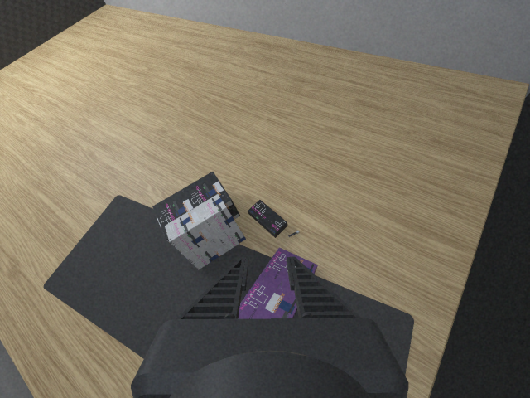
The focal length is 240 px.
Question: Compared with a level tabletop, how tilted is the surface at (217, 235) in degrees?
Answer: 76

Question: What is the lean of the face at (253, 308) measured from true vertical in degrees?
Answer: 64

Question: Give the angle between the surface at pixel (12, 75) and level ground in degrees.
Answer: 0

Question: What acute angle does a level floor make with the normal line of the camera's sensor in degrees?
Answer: 58

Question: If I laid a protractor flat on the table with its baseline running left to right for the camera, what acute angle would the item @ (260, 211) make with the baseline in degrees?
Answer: 46

